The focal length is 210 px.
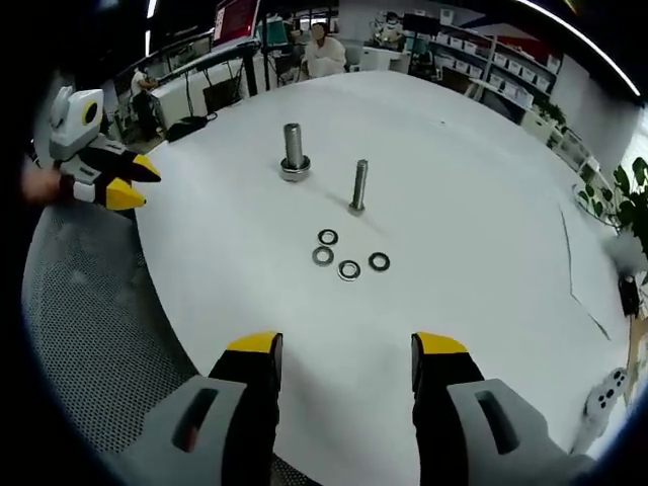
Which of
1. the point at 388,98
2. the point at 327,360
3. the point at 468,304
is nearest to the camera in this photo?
the point at 327,360

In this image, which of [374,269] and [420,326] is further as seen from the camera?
[374,269]

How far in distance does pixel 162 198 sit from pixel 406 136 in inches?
16.16

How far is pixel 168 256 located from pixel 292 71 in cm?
238.1

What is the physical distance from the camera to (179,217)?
212mm

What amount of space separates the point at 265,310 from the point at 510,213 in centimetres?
33.6

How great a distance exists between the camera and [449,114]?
17.43 inches

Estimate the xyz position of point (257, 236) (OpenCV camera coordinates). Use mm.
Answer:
(-78, -6, 198)

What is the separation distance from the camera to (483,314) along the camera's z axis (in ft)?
0.51

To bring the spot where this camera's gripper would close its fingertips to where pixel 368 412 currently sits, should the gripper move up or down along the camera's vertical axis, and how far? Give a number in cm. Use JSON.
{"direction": "down", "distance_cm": 6.5}

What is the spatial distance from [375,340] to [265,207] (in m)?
0.17

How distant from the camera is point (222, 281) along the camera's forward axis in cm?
16.9

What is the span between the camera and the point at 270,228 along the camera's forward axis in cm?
20.4

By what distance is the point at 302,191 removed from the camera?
0.768 ft

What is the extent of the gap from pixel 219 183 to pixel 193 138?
22.8 cm

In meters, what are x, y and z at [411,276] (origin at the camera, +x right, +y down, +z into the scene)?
(0.065, 0.030, 0.178)

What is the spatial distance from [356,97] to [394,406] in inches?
23.04

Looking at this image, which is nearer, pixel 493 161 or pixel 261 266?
pixel 261 266

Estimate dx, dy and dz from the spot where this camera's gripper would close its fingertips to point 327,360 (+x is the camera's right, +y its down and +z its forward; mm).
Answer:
(-19, 30, 10)

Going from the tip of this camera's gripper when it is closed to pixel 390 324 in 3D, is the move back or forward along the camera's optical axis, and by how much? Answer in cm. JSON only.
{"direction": "forward", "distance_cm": 2.6}

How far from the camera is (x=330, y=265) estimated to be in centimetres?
18.2

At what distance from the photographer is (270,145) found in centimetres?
29.7

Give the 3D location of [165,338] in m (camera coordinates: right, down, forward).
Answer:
(-0.156, 0.087, 0.131)

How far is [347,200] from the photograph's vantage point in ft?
0.75

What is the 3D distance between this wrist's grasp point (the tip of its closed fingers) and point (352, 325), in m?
0.03

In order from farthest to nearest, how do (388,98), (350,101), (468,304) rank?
(388,98), (350,101), (468,304)

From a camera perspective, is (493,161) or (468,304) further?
(493,161)
